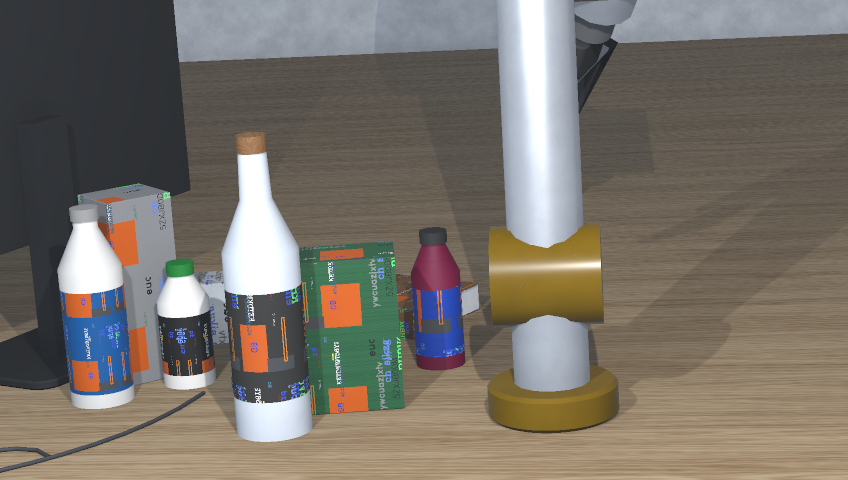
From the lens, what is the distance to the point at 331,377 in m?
2.060

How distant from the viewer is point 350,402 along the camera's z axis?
6.783 ft

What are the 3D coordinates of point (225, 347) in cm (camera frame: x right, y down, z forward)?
(-22.9, 12.4, 233.6)

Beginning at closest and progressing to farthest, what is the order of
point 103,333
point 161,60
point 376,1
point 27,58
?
1. point 103,333
2. point 27,58
3. point 161,60
4. point 376,1

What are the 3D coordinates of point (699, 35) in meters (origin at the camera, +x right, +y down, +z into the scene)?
(0.617, -0.458, 4.536)

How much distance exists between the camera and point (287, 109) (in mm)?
3957

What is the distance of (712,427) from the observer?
6.412 feet

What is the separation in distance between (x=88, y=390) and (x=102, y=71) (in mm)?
430

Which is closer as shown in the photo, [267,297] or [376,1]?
[267,297]

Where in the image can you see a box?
(352, 327)

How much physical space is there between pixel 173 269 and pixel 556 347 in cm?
44.9

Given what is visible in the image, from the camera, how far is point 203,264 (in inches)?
107.90

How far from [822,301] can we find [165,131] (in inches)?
32.17

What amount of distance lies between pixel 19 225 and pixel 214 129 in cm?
152.9

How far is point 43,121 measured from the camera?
2.252m

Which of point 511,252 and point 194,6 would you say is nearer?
point 511,252

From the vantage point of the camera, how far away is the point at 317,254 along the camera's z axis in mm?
2066

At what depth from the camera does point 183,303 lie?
2.164 meters
